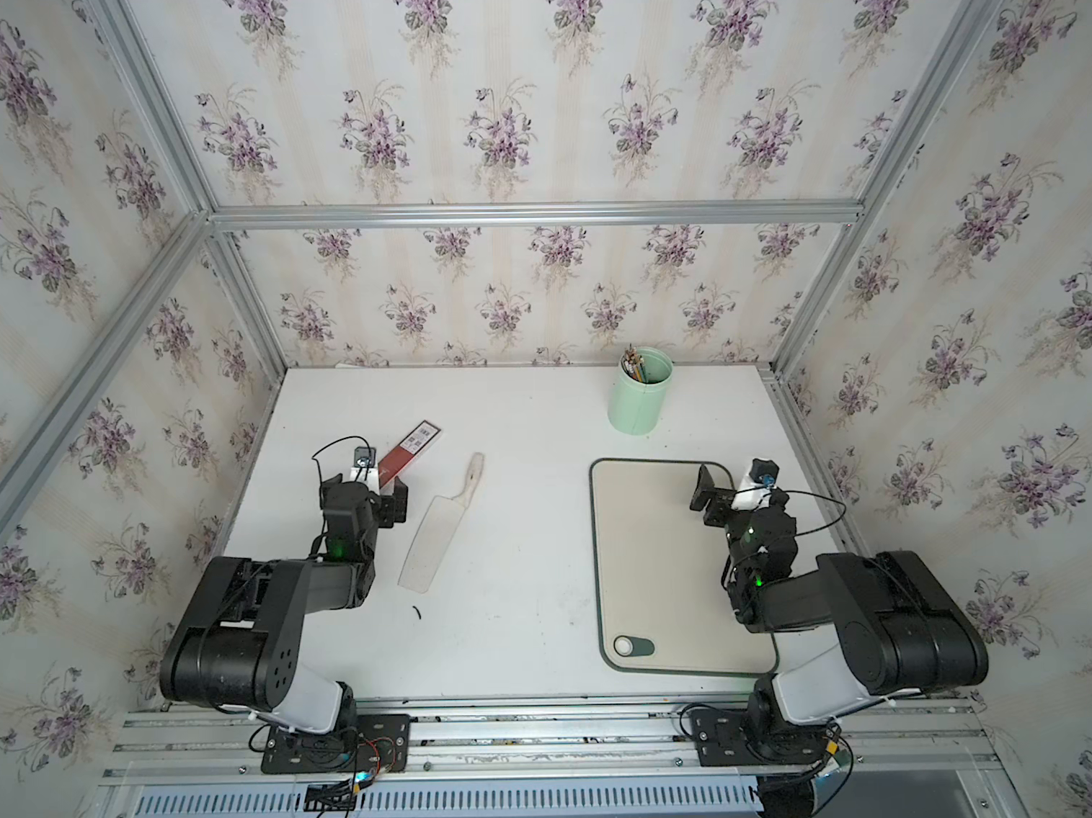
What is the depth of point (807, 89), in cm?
84.3
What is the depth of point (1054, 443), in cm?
68.5
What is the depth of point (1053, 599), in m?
0.688
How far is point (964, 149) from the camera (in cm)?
79.6
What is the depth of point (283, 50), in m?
0.789
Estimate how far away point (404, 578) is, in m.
0.904
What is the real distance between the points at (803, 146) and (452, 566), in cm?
94.8
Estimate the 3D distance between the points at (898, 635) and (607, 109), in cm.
82.9
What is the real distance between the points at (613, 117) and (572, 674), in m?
0.900
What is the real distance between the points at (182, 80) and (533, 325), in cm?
73.9
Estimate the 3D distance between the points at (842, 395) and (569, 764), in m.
0.871
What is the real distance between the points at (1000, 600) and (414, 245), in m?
1.116
